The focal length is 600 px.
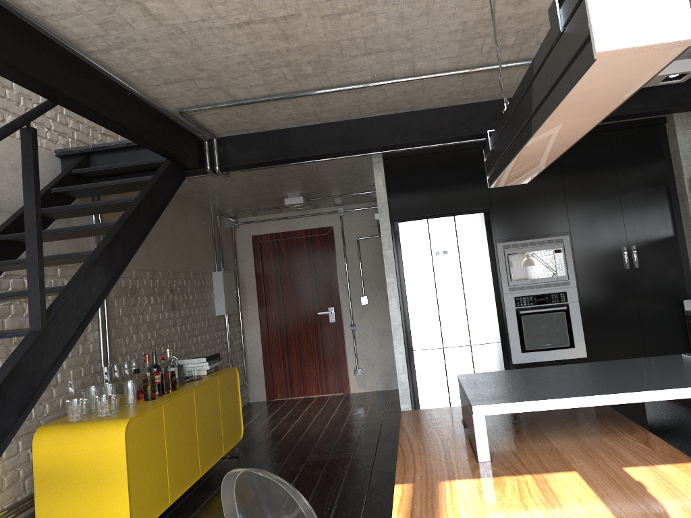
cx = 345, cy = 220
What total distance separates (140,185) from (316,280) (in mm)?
4565

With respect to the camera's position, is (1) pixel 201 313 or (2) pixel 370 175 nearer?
(2) pixel 370 175

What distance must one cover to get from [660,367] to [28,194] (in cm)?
257

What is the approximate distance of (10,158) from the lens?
3638 millimetres

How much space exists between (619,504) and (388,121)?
2.80 metres

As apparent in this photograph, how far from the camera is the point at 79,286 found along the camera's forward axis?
2.57 meters

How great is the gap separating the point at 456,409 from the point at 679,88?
2504 mm

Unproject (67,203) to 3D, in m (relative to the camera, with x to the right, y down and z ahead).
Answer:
(-1.77, -0.11, 3.81)

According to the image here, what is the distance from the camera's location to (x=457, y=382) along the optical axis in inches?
190

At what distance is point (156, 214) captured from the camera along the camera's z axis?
3.46 metres

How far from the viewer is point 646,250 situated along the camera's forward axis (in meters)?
4.78

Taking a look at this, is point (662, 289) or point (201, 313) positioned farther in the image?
point (201, 313)

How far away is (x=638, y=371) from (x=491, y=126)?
6.40ft

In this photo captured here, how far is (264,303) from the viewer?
318 inches

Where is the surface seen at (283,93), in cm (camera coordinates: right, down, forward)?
(-35, -70, 332)

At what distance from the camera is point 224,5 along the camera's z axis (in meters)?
2.26

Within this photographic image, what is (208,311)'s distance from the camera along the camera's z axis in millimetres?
6808

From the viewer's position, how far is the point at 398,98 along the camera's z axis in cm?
364

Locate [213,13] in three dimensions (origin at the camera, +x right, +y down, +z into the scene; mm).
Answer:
(-511, -800, 2315)

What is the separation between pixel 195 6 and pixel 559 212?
3596 millimetres

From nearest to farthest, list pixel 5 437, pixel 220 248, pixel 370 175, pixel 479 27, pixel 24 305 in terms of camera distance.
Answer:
pixel 5 437 → pixel 479 27 → pixel 24 305 → pixel 370 175 → pixel 220 248

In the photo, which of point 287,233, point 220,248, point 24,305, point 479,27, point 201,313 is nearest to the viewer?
point 479,27

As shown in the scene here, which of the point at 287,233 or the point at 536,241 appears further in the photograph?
the point at 287,233
